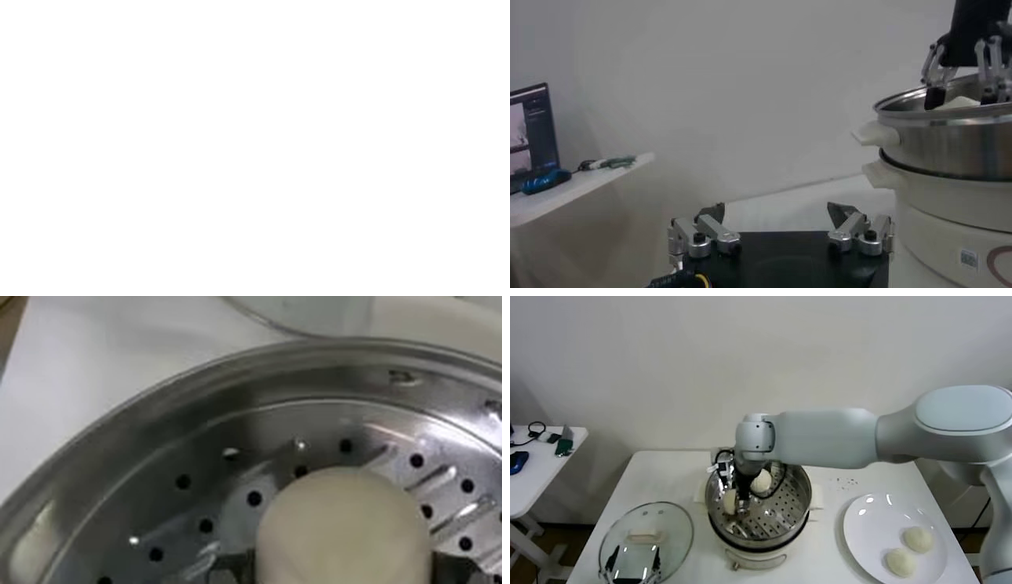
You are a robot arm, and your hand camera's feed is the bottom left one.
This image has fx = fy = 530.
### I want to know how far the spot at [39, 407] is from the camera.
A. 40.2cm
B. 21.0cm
A

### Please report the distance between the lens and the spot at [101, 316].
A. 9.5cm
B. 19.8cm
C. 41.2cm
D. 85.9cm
C

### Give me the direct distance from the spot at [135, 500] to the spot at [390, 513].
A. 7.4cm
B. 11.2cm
B

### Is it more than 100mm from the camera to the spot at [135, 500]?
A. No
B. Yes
B

